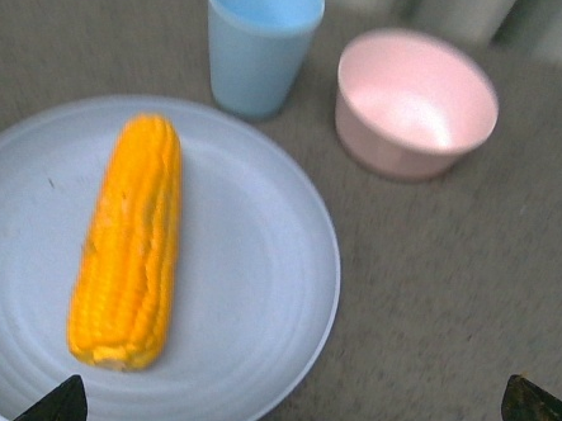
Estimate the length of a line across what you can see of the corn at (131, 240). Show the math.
True size: about 4.6 cm
Endpoints: (88, 234), (177, 247)
Size in pixels = sqrt((177 - 88)^2 + (247 - 234)^2) = 90 px
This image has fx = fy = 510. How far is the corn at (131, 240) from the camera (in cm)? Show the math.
Distance from the camera = focal length * true size / size in pixels = 510 * 4.6 / 90 = 26.1 cm
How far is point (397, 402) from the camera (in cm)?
28.7
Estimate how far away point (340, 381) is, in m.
0.289
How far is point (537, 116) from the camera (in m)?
0.439
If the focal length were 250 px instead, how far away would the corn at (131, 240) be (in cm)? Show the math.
Distance from the camera = focal length * true size / size in pixels = 250 * 4.6 / 90 = 12.8 cm
